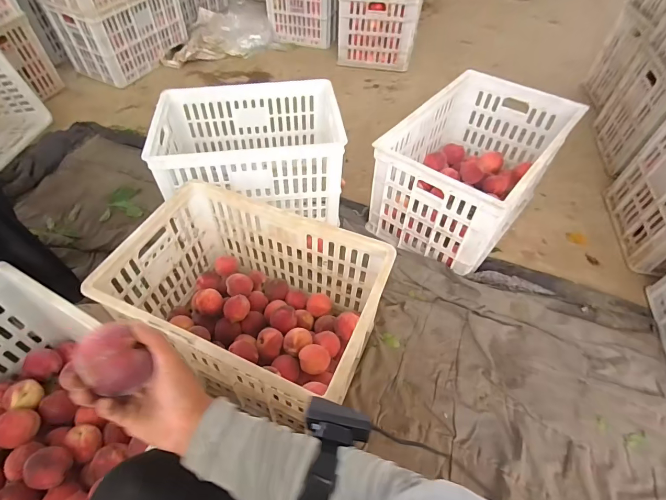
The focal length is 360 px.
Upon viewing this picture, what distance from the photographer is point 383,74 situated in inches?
69.59

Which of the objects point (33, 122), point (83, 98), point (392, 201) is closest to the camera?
point (392, 201)

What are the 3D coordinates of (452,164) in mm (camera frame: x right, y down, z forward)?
(387, -277, 1236)

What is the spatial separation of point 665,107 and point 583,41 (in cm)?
88.0

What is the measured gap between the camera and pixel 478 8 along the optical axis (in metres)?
2.205

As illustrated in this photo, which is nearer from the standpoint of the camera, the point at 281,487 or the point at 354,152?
the point at 281,487

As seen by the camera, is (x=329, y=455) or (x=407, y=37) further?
(x=407, y=37)

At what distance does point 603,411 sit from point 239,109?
1.230m

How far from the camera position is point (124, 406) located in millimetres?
339

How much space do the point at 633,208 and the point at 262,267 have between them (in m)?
1.075

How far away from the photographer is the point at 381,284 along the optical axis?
26.55 inches

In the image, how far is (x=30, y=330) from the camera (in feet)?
2.402

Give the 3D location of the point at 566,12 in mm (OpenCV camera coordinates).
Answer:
(1222, -1247, 2077)

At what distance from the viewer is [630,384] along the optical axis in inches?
33.46

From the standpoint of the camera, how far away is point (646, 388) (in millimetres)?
846

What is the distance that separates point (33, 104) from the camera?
135.4 cm

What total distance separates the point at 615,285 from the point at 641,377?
10.31 inches

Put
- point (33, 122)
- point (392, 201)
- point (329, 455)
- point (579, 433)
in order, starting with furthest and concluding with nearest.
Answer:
point (33, 122) > point (392, 201) > point (579, 433) > point (329, 455)

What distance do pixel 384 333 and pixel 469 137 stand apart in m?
0.761

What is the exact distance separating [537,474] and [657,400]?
34.3 centimetres

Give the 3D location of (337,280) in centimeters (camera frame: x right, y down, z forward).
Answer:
(0.6, 7.7, 86.0)

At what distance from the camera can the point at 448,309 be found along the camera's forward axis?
945mm
